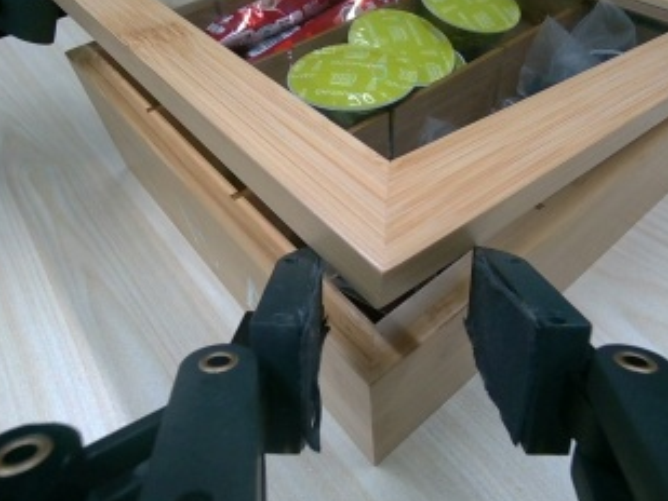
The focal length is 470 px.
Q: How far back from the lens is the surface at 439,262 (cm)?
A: I'd say 9.2 centimetres.
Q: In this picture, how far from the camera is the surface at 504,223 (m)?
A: The camera is 0.103 metres from the surface at 504,223.
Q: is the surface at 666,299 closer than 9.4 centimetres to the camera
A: no
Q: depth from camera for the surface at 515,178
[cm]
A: 10.0 centimetres, roughly.
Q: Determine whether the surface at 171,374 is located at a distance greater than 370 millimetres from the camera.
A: no
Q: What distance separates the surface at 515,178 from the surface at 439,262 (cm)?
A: Somewhere around 2.7 centimetres.
